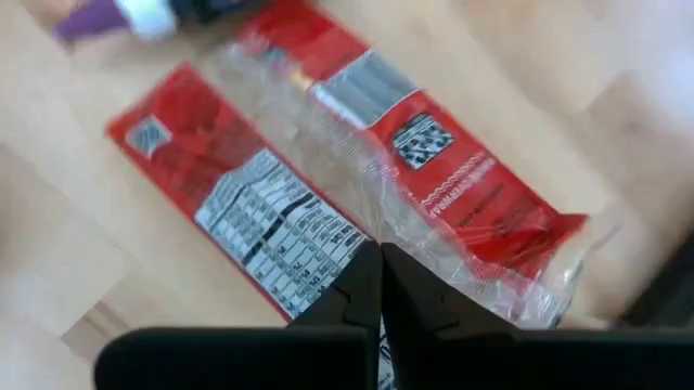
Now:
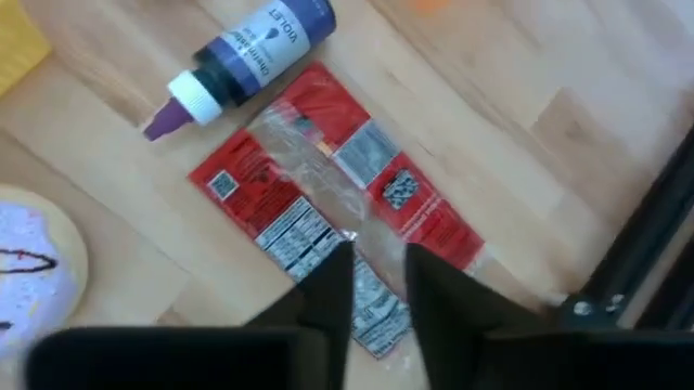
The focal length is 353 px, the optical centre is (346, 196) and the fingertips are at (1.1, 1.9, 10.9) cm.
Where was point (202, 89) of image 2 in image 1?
out of view
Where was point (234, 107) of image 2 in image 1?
[197, 24]
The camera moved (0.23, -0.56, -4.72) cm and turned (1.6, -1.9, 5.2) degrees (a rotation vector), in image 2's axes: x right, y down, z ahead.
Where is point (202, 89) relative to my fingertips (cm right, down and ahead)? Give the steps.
Match in image 1: out of view, so can't triangulate
Depth ≈ 18.1 cm
Right of the camera = (x − centre x) × depth ÷ focal length = (202 − 346) × 18.1 ÷ 353 = -7.4 cm
Down from the camera = (y − centre y) × depth ÷ focal length = (89 − 196) × 18.1 ÷ 353 = -5.5 cm
Offset = (right, down, depth) − fingertips = (-7.4, -5.5, 18.1) − (1.1, 1.9, 10.9) = (-8.5, -7.4, 7.2) cm
Between the fingers? no
